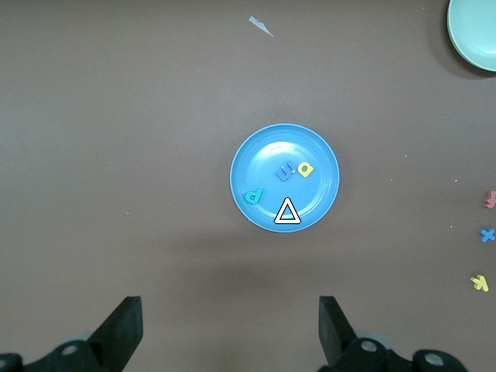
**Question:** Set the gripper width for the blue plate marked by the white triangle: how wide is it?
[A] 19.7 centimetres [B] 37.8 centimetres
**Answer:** A

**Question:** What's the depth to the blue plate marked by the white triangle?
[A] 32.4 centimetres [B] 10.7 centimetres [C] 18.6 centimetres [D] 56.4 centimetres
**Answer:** D

